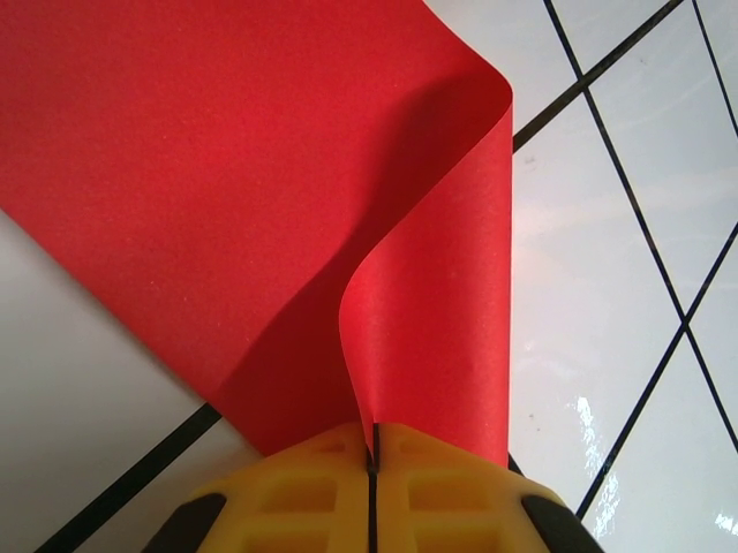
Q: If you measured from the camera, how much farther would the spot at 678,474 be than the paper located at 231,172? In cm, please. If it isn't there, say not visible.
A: Around 8.4 centimeters, I think.
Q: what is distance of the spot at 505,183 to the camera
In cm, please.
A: 10.9 centimeters or so.
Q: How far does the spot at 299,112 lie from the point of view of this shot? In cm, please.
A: Estimated at 9.0 centimeters.
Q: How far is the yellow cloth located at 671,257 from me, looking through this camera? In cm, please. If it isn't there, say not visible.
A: not visible
